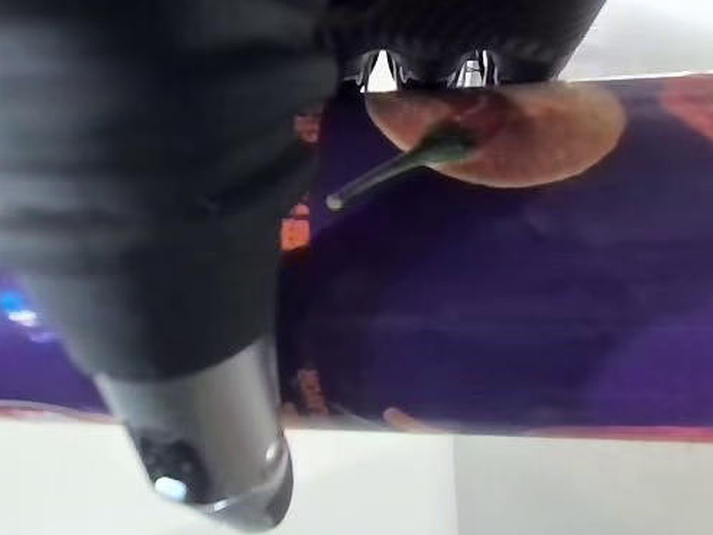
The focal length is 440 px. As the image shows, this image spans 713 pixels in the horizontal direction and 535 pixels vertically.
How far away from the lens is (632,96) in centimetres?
7.7

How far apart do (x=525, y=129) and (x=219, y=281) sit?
57 mm

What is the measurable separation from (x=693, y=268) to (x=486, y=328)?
33mm

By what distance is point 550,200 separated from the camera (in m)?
0.073

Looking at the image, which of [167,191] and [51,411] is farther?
[51,411]

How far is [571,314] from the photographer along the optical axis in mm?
73

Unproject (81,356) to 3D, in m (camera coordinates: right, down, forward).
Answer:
(-0.040, 0.013, 0.063)

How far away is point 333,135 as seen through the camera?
3.15 inches

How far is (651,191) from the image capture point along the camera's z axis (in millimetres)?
71

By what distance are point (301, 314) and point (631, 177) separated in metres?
0.060

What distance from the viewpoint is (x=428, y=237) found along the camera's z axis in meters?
0.075

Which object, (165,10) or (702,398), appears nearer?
(165,10)

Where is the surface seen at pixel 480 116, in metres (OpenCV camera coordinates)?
(0.022, -0.027, 0.078)

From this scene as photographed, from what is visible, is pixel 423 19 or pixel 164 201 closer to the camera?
pixel 164 201

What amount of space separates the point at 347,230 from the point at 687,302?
56 millimetres

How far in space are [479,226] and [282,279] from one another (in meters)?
0.036

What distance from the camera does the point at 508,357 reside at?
7.5cm

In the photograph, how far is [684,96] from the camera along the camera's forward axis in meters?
0.076

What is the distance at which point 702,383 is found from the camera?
7.3cm

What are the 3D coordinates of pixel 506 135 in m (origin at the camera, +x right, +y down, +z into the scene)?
(0.026, -0.023, 0.076)

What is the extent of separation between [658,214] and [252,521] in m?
0.091
